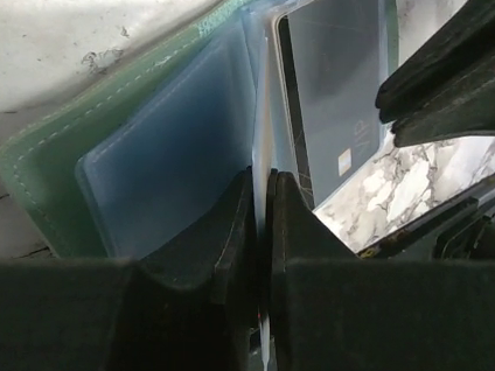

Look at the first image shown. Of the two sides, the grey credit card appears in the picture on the right.
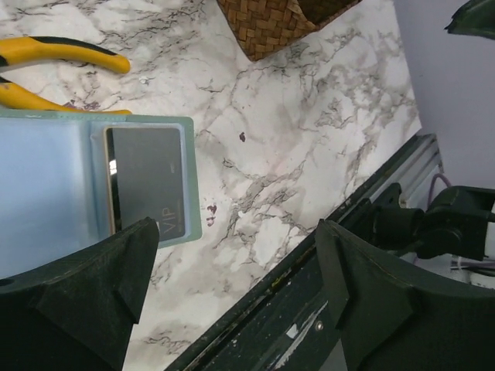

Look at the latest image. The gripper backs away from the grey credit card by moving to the right.
